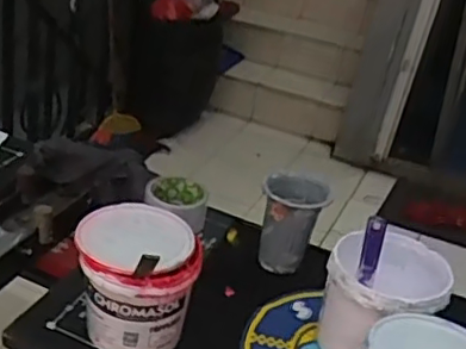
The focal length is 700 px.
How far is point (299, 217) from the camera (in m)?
0.87
